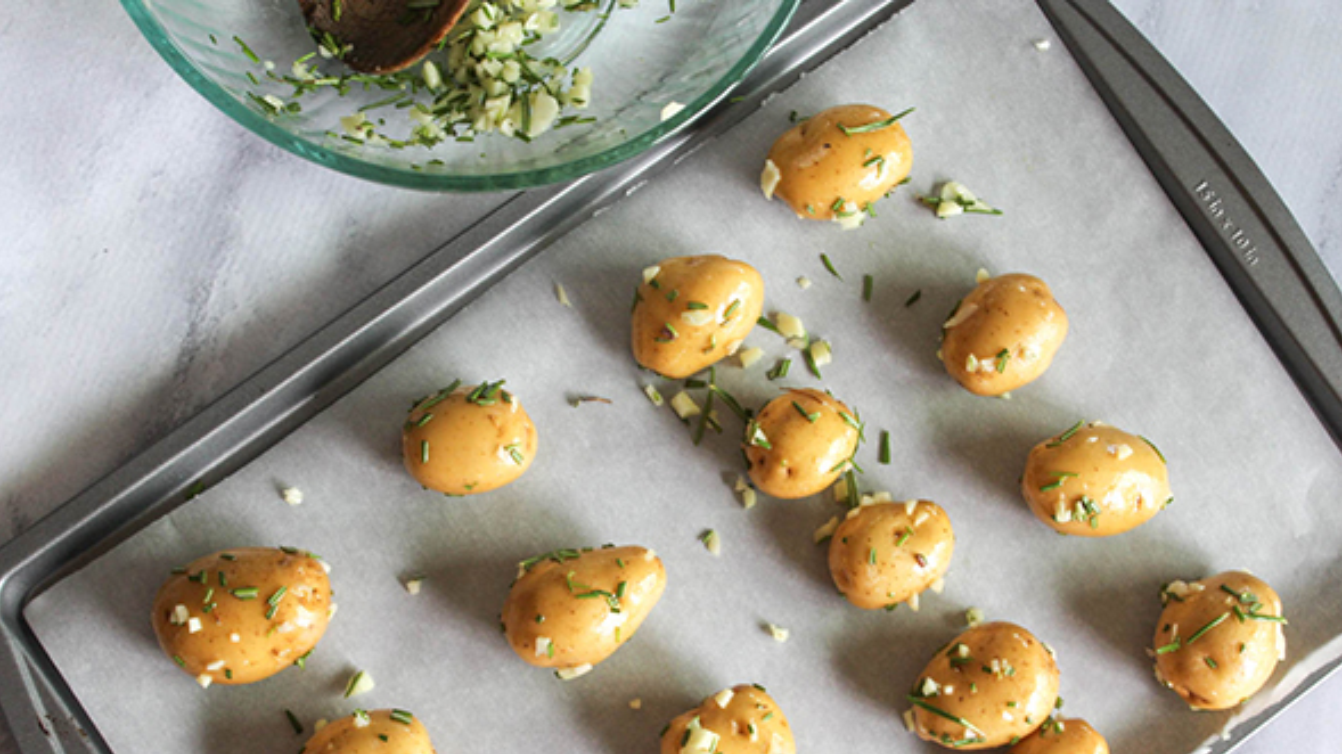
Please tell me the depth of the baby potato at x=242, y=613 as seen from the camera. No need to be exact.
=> ~487 millimeters.
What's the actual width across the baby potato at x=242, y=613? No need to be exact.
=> ~40 millimeters.
